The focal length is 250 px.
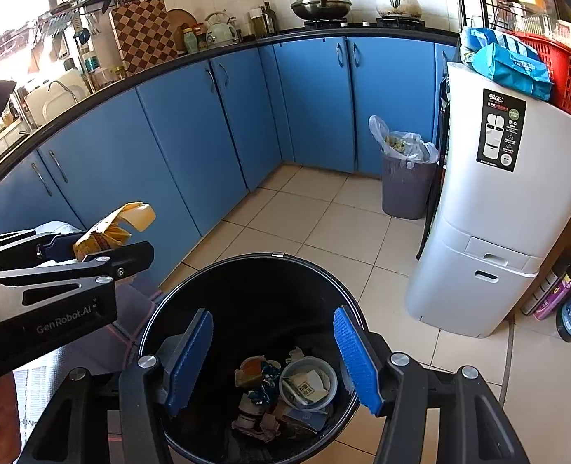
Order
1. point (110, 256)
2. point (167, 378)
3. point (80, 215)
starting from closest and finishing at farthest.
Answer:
1. point (167, 378)
2. point (110, 256)
3. point (80, 215)

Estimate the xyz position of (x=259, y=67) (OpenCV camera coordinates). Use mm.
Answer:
(-120, -833, 1080)

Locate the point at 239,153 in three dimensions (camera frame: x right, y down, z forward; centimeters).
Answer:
(-21.7, -37.9, 115.4)

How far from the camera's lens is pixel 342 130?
1.16 m

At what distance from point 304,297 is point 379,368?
21.8cm

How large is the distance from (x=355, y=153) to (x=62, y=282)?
1304mm

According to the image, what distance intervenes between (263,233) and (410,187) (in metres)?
0.65

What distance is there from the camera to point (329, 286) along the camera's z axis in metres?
0.24

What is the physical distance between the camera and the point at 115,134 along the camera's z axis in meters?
0.62

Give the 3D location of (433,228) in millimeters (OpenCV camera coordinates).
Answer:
(396, -14, 592)

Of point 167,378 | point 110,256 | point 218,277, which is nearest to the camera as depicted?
point 167,378

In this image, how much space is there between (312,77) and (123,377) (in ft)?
4.13

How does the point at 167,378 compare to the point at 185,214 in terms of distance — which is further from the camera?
the point at 185,214

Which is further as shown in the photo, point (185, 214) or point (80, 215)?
point (185, 214)

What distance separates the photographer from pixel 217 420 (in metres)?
0.30

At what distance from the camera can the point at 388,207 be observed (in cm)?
107.0

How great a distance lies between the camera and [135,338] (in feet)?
0.87

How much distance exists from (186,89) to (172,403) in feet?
3.29

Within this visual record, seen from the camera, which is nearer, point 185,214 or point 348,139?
point 185,214

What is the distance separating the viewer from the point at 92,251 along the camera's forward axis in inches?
4.91

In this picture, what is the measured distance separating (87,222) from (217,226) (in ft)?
2.12

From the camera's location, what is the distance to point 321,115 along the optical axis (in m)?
1.16

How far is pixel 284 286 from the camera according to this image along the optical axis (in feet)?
0.95
